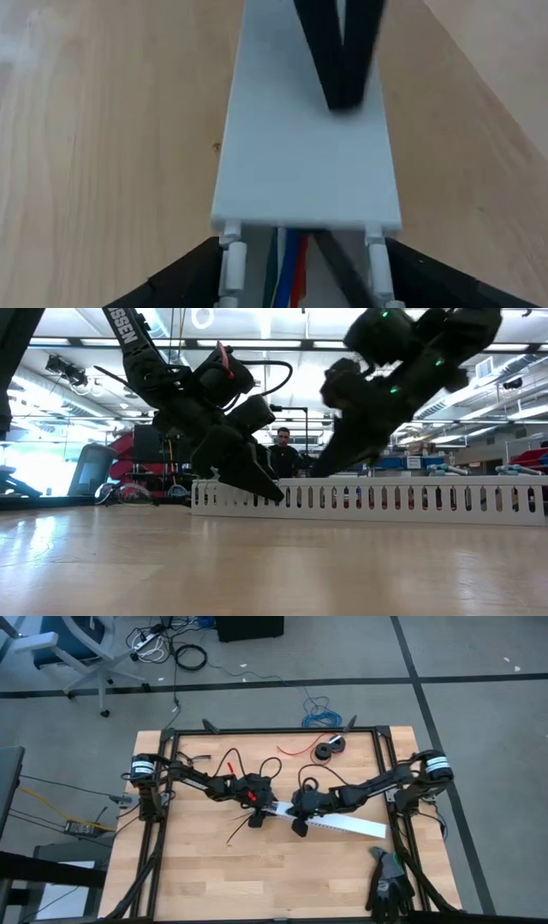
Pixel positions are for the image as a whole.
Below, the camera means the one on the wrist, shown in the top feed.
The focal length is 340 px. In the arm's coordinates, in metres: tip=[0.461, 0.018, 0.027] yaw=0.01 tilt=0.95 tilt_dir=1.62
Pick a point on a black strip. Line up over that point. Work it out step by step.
Black strip: at (356, 300)
Going straight down, the gripper lands at: (304, 252)
Offset right in the image ≈ 0.012 m
Offset up in the image ≈ -0.019 m
Image right, in the arm's axes = (cos(yaw), sin(yaw)) = (cos(0.01), sin(0.01)) = (1.000, 0.010)
Image up, in the arm's axes = (-sin(yaw), cos(yaw)) = (-0.010, 1.000)
Move = offset right × image right + offset up × image up = 0.012 × (1.000, 0.010) + (-0.019) × (-0.010, 1.000) = (0.012, -0.019) m
Target = tip + move = (0.461, 0.018) + (0.012, -0.019) = (0.473, -0.001) m
Distance to move = √(0.012² + (-0.019)²) = 0.022 m
Lined up before moving (within 0.02 m)? 0.022 ≥ 0.02, so no
